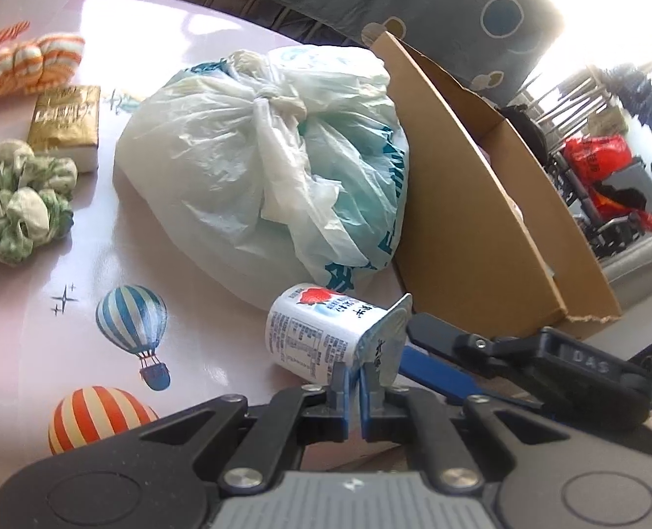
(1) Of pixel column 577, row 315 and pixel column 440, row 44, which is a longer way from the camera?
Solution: Pixel column 440, row 44.
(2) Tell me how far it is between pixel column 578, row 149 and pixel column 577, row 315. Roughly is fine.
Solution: 5 ft.
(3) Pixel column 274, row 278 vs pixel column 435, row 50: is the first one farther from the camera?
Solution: No.
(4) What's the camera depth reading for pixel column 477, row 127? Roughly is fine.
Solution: 2 ft.
